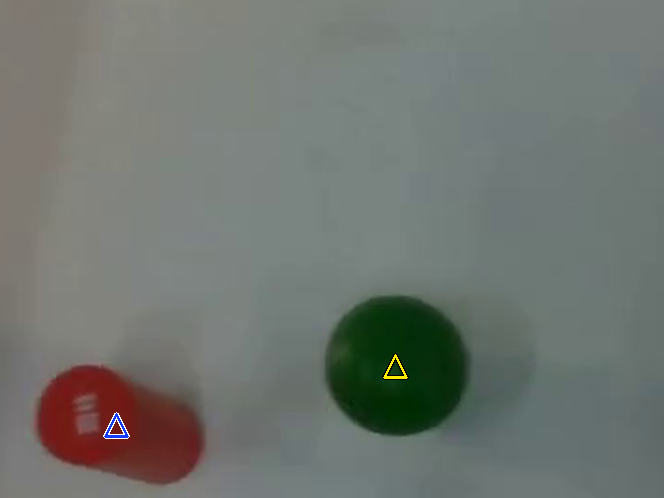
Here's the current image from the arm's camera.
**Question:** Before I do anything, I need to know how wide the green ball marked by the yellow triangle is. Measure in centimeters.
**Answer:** About 4.4 cm across.

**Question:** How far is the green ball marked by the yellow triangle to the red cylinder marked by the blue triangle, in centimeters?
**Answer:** The distance is about 8.1 cm.

